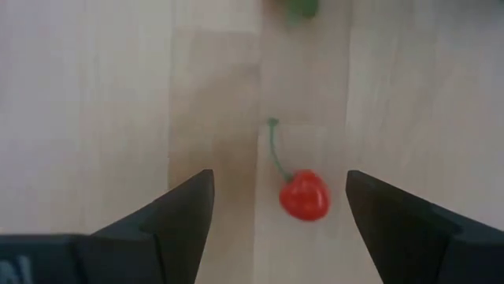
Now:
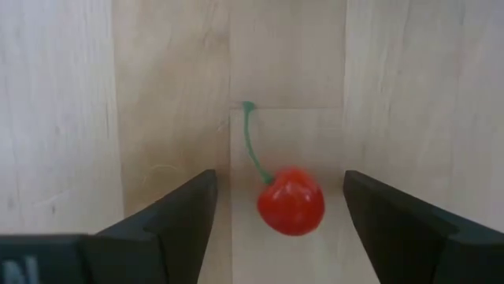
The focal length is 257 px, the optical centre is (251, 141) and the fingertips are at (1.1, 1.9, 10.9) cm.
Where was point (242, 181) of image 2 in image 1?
[267, 179]
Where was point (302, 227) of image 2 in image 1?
[313, 215]
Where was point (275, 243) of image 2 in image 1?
[291, 227]
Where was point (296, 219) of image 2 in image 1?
[309, 209]
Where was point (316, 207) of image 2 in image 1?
[325, 199]
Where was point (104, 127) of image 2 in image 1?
[158, 135]
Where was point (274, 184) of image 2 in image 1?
[293, 182]
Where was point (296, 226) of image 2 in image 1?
[309, 214]
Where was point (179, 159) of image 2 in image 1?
[217, 160]
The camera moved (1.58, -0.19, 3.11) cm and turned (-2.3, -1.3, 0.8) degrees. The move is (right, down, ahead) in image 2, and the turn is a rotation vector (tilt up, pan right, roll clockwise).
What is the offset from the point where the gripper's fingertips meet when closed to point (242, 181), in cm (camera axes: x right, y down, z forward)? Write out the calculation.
In image 1: (267, 179)
Lens distortion: small
Corrected for the turn = (267, 179) rotated by (2.3, 1.3, -0.8) degrees = (273, 168)
Disparity in x = 273 - 242 = 31 px
Pixels from centre = 273 - 251 = 22 px
Depth = (focal length × move right - pixels from centre × move ahead) / disparity = (257 × 1.58 - 22 × 3.11) / 31 = (406.06 - 68.42) / 31 = 337.64 / 31 = 10.9 cm
Right of the camera = (x - centre x) × depth / focal length = (242 - 251) × 10.9 / 257 = -0.4 cm
Down from the camera = (y - centre y) × depth / focal length = (181 - 141) × 10.9 / 257 = 1.7 cm
From the fingertips = (right, down, depth) - fingertips = (-0.4, 1.7, 10.9) - (1.1, 1.9, 10.9) = (-1.5, -0.2, 0.0) cm
Between the fingers? yes
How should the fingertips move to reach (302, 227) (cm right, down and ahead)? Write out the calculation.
In image 1: (313, 215)
Lens distortion: small
Corrected for the turn = (313, 215) rotated by (2.3, 1.3, -0.8) degrees = (319, 203)
Disparity in y = 203 - 227 = -24 px
Pixels from centre = 203 - 141 = 62 px
Depth = (focal length × move down - pixels from centre × move ahead) / disparity = (257 × (-0.19) - 62 × 3.11) / (-24) = (-48.83 - 192.82) / (-24) = -241.65 / (-24) = 10.1 cm
Right of the camera = (x - centre x) × depth / focal length = (302 - 251) × 10.1 / 257 = 2.0 cm
Down from the camera = (y - centre y) × depth / focal length = (227 - 141) × 10.1 / 257 = 3.4 cm
From the fingertips = (right, down, depth) - fingertips = (2.0, 3.4, 10.1) - (1.1, 1.9, 10.9) = (0.9, 1.5, -0.8) cm
Between the fingers? maybe
